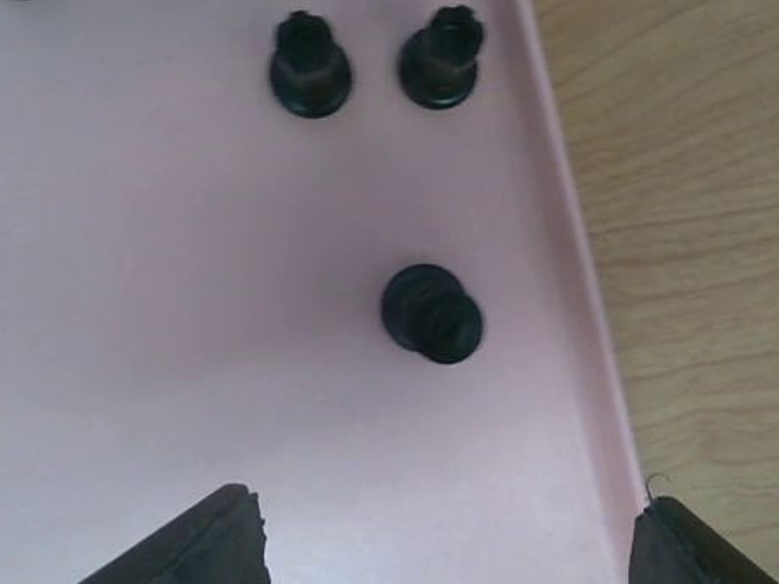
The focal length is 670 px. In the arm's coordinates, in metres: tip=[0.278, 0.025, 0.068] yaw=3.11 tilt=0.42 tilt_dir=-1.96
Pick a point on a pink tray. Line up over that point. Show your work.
Pink tray: at (110, 266)
Going straight down, the gripper lands at: (418, 431)
Gap right in the image ≈ -0.065 m
Gap up in the image ≈ 0.038 m
Image right, in the arm's axes = (cos(yaw), sin(yaw)) = (cos(3.11), sin(3.11)) = (-1.000, 0.032)
Image up, in the arm's axes = (-sin(yaw), cos(yaw)) = (-0.032, -1.000)
Move = gap right × image right + gap up × image up = -0.065 × (-1.000, 0.032) + 0.038 × (-0.032, -1.000) = (0.064, -0.040) m
Goal = tip + move = (0.278, 0.025) + (0.064, -0.040) = (0.342, -0.015) m
Distance to move = √(0.064² + (-0.040)²) = 0.075 m
Lined up to begin with (within 0.02 m)? 0.075 ≥ 0.02, so no
